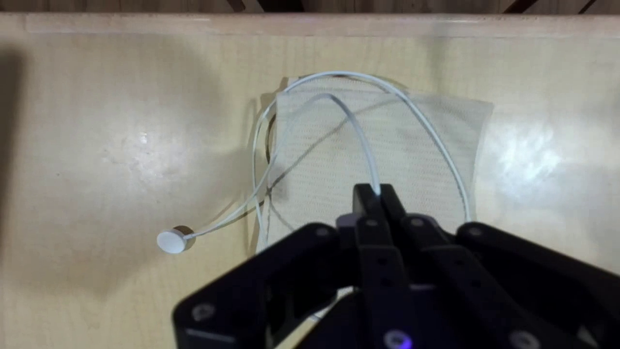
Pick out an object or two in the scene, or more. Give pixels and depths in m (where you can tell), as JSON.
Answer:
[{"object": "pale folded cloth", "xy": [406, 160], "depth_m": 0.322}, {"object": "white cable", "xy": [361, 133]}]

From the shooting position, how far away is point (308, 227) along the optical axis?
122mm

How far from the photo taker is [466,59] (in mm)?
319

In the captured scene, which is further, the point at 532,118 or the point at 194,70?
the point at 194,70

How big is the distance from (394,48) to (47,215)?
39.2cm

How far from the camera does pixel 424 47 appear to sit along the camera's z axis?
322mm

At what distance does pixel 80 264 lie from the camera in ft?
1.240

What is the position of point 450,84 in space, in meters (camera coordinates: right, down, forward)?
(0.125, -0.083, 0.323)

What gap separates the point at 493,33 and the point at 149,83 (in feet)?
1.069

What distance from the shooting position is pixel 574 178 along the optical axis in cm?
31.8

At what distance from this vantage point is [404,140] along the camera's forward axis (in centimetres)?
32.0

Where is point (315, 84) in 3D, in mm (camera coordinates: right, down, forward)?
(3, -84, 326)

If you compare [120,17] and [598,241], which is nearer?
[598,241]

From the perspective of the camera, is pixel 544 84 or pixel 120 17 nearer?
pixel 544 84

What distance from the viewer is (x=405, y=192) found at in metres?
0.323

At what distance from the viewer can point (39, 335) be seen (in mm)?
388

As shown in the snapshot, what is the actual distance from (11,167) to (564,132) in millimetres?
544

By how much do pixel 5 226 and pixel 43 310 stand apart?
3.91 inches
